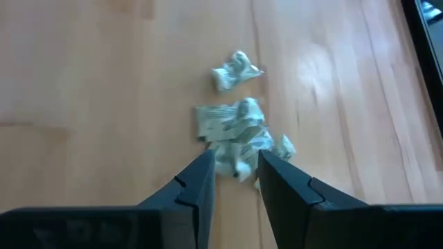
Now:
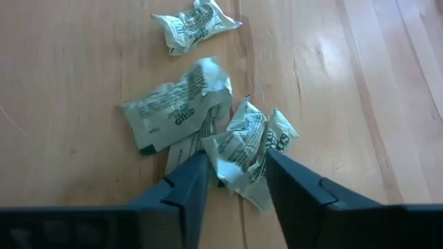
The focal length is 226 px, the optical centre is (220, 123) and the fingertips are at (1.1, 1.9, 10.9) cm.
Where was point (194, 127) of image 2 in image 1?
[233, 136]
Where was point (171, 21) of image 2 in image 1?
[221, 72]
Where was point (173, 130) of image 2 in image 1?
[220, 132]
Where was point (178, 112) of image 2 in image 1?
[227, 123]
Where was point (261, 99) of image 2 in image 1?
[273, 125]
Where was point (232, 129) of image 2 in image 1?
[251, 144]
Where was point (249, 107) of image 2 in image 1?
[265, 134]
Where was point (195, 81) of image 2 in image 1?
[242, 109]
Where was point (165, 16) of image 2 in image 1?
[218, 69]
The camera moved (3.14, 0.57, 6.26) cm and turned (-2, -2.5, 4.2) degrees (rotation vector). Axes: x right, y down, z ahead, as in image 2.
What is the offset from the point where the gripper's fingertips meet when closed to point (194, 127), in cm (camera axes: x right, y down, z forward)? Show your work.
Same point in image 1: (233, 136)
Lens distortion: small
Without the rotation = (233, 136) rotated by (2, 2.5, -4.2) degrees = (244, 127)
Parallax in x = 244 − 194 = 50 px
Pixels from centre = 244 − 220 = 24 px
Depth = (focal length × move right − pixels from centre × move ahead) ÷ parallax = (226 × 3.14 − 24 × 6.26) ÷ 50 = (709.64 − 150.24) ÷ 50 = 559.4 ÷ 50 = 11.2 cm
Right of the camera = (x − centre x) × depth ÷ focal length = (194 − 220) × 11.2 ÷ 226 = -1.3 cm
Down from the camera = (y − centre y) × depth ÷ focal length = (127 − 123) × 11.2 ÷ 226 = 0.2 cm
From the fingertips = (right, down, depth) − fingertips = (-1.3, 0.2, 11.2) − (1.1, 1.9, 10.9) = (-2.4, -1.7, 0.3) cm
Between the fingers? maybe
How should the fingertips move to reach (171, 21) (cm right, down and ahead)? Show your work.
Same point in image 1: (221, 72)
Lens distortion: small
Without the rotation = (221, 72) rotated by (2, 2.5, -4.2) degrees = (227, 63)
Parallax in x = 227 − 171 = 56 px
Pixels from centre = 227 − 220 = 7 px
Depth = (focal length × move right − pixels from centre × move ahead) ÷ parallax = (226 × 3.14 − 7 × 6.26) ÷ 56 = (709.64 − 43.82) ÷ 56 = 665.82 ÷ 56 = 11.9 cm
Right of the camera = (x − centre x) × depth ÷ focal length = (171 − 220) × 11.9 ÷ 226 = -2.6 cm
Down from the camera = (y − centre y) × depth ÷ focal length = (21 − 123) × 11.9 ÷ 226 = -5.4 cm
From the fingertips = (right, down, depth) − fingertips = (-2.6, -5.4, 11.9) − (1.1, 1.9, 10.9) = (-3.7, -7.3, 1.0) cm
Between the fingers? no
